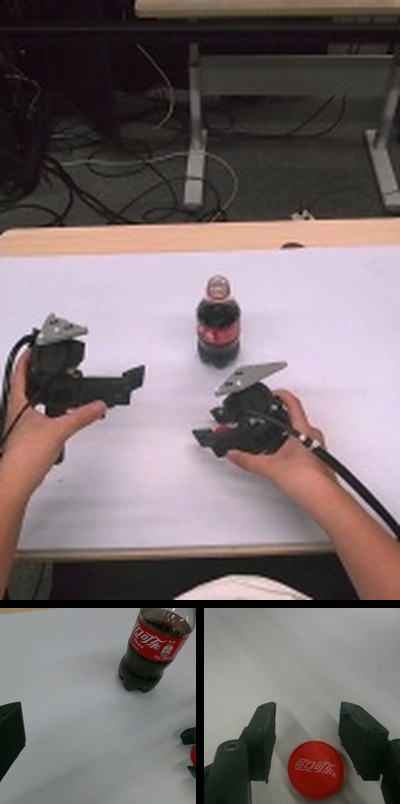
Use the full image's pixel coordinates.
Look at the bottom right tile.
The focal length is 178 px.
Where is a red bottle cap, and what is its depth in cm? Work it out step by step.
Location: (316, 769)
Edge pixels: (288, 770), (343, 770)
Apparent size = 343 - 288 = 55 px
True size ≈ 2.5 cm
Depth = focal length * true size / apparent size = 178 * 2.5 / 55 = 8.1 cm
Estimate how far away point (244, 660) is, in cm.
14.7
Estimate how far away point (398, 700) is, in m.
0.11
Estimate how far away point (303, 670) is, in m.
0.13
